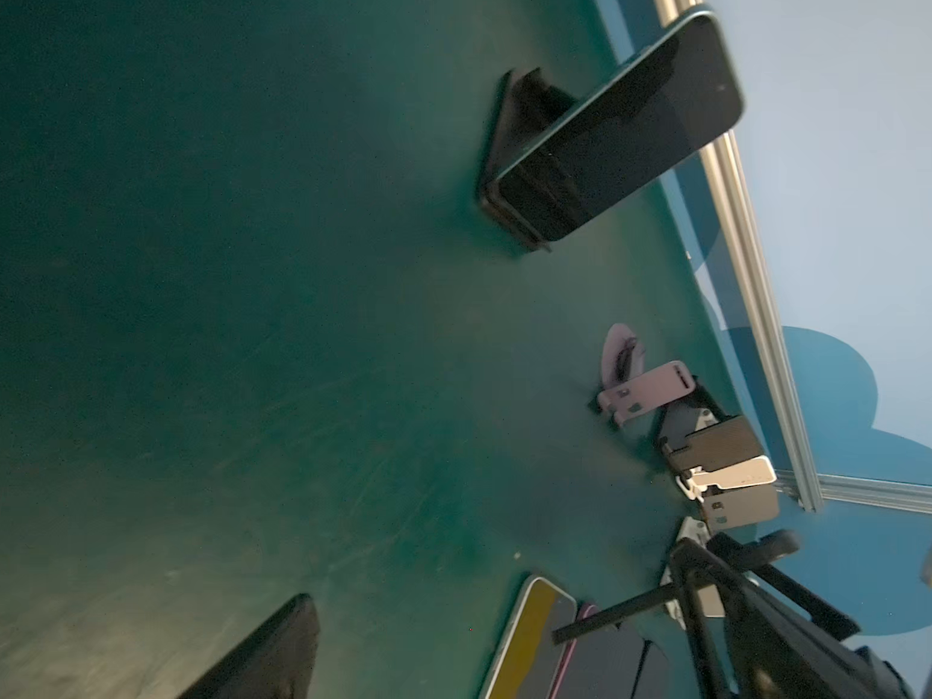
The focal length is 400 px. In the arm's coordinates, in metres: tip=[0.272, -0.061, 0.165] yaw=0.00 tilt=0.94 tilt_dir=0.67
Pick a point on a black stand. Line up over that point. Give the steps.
Black stand: at (516, 120)
Spot straight below the gripper: (288, 499)
Gap right in the picture ~ 0.146 m
Gap up in the picture ~ 0.243 m
Picture right, in the arm's axes = (cos(yaw), sin(yaw)) = (cos(0.00), sin(0.00)) = (1.000, 0.000)
Picture up, in the arm's axes = (-sin(yaw), cos(yaw)) = (0.000, 1.000)
Move = gap right * picture right + gap up * picture up = 0.146 * (1.000, 0.000) + 0.243 * (0.000, 1.000) = (0.146, 0.243) m
Target = tip + move = (0.272, -0.061) + (0.146, 0.243) = (0.418, 0.182) m
Distance to move = sqrt(0.146**2 + 0.243**2) = 0.283 m
Lined up before the move (within 0.02 m)? 0.283 >= 0.02, so no
